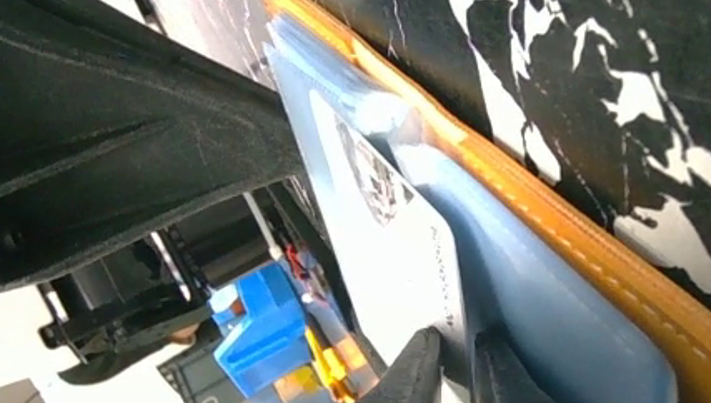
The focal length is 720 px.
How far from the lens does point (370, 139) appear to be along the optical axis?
0.129 m

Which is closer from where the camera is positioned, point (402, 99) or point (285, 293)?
point (402, 99)

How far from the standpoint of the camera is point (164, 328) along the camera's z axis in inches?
17.76

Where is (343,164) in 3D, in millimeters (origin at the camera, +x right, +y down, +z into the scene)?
(-2, -8, 151)

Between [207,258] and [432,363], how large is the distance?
1.157 ft

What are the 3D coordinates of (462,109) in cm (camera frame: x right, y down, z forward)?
(1.6, -1.4, 11.0)

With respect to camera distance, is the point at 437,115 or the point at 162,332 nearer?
the point at 437,115

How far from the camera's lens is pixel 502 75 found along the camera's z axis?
0.091 meters

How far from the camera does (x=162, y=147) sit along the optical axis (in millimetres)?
181

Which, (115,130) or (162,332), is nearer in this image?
(115,130)

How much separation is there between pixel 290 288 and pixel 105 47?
2.395ft

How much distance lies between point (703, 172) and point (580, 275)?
0.028 metres

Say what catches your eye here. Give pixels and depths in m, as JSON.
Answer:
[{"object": "pale whitish credit card", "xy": [383, 232], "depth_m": 0.148}]

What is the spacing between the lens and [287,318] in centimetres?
87.0

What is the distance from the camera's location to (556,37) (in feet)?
0.247

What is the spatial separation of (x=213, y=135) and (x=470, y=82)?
9.4cm

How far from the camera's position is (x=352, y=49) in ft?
0.463

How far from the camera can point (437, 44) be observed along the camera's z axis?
0.352 ft
